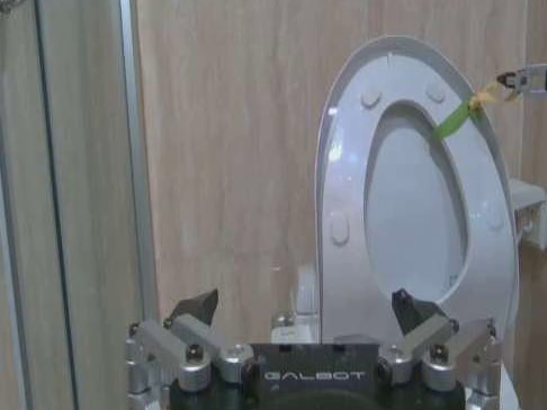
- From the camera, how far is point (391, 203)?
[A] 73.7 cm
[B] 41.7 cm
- [A] 73.7 cm
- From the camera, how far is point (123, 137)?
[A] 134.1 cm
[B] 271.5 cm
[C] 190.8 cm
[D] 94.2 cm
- [D] 94.2 cm
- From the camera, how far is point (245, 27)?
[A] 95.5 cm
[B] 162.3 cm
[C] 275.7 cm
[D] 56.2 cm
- [A] 95.5 cm
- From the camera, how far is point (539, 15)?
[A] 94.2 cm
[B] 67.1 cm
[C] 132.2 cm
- [A] 94.2 cm
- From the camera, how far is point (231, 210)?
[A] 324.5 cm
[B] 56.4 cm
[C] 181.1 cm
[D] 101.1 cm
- [D] 101.1 cm
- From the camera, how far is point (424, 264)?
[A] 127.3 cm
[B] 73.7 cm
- [B] 73.7 cm
